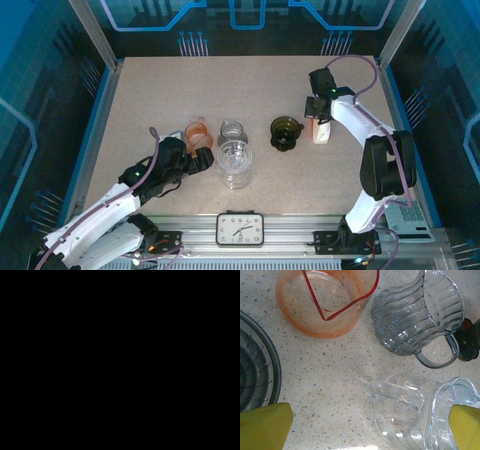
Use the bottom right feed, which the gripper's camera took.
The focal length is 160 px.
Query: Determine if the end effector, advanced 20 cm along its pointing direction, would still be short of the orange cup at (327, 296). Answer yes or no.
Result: no
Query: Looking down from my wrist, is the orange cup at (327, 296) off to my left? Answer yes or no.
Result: yes
